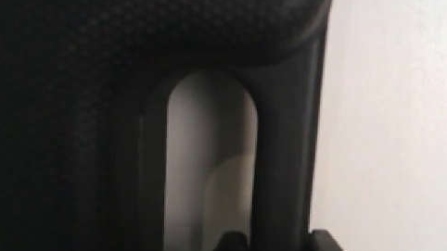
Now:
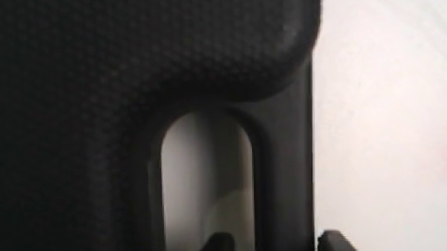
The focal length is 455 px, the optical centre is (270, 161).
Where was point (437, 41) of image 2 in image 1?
out of view
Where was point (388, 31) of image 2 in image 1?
out of view
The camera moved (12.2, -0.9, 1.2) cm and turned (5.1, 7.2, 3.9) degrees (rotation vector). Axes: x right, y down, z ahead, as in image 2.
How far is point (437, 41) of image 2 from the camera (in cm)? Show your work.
Match in image 1: out of view, so can't triangulate
Depth by eye ≈ 14.4 cm
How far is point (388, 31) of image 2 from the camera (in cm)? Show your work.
Match in image 1: out of view, so can't triangulate
Depth by eye ≈ 14.1 cm
